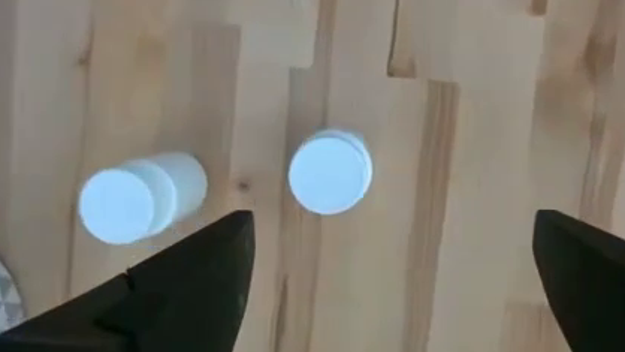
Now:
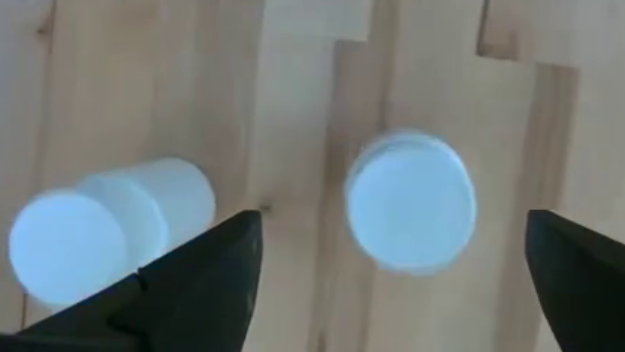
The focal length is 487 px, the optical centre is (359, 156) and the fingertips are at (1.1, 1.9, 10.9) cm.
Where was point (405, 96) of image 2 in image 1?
[339, 104]
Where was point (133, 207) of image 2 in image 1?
[159, 182]
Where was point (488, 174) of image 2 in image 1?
[397, 157]
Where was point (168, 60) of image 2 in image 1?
[172, 82]
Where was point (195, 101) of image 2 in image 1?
[190, 110]
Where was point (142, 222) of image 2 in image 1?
[164, 192]
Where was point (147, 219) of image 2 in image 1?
[166, 190]
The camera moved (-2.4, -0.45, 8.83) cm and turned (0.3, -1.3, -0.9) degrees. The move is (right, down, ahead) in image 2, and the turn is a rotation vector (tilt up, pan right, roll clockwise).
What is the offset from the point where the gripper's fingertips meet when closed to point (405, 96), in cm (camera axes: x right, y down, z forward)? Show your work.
In image 1: (339, 104)
Lens distortion: small
Corrected for the turn = (339, 104) rotated by (-0.3, 1.3, 0.9) degrees = (351, 106)
Shift in x = 351 - 405 = -54 px
Pixels from centre = 351 - 359 = -8 px
Depth = (focal length · move right - pixels from centre · move ahead) / shift = (487 · (-2.4) - (-8) · 8.83) / (-54) = (-1168.8 - (-70.64)) / (-54) = -1098.16 / (-54) = 20.3 cm
Right of the camera = (x - centre x) · depth / focal length = (405 - 359) · 20.3 / 487 = 1.9 cm
Down from the camera = (y - centre y) · depth / focal length = (96 - 156) · 20.3 / 487 = -2.5 cm
Offset = (right, down, depth) - fingertips = (1.9, -2.5, 20.3) - (1.1, 1.9, 10.9) = (0.8, -4.4, 9.4) cm
Between the fingers? no
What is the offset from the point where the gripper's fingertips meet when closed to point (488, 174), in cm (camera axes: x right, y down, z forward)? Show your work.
In image 1: (397, 157)
Lens distortion: small
Corrected for the turn = (397, 157) rotated by (-0.3, 1.3, 0.9) degrees = (408, 160)
Shift in x = 408 - 488 = -80 px
Pixels from centre = 408 - 359 = 49 px
Depth = (focal length · move right - pixels from centre · move ahead) / shift = (487 · (-2.4) - 49 · 8.83) / (-80) = (-1168.8 - 432.67) / (-80) = -1601.47 / (-80) = 20.0 cm
Right of the camera = (x - centre x) · depth / focal length = (488 - 359) · 20.0 / 487 = 5.3 cm
Down from the camera = (y - centre y) · depth / focal length = (174 - 156) · 20.0 / 487 = 0.7 cm
Offset = (right, down, depth) - fingertips = (5.3, 0.7, 20.0) - (1.1, 1.9, 10.9) = (4.2, -1.2, 9.1) cm
Between the fingers? no
